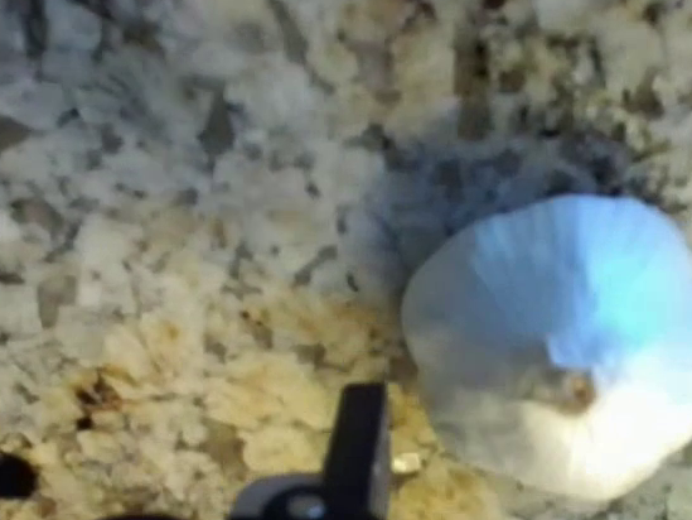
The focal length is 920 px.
Input: The garlic bulb near (569, 321) less wide than 2 centimetres? Write 1 for yes and 0 for no.
Output: 0
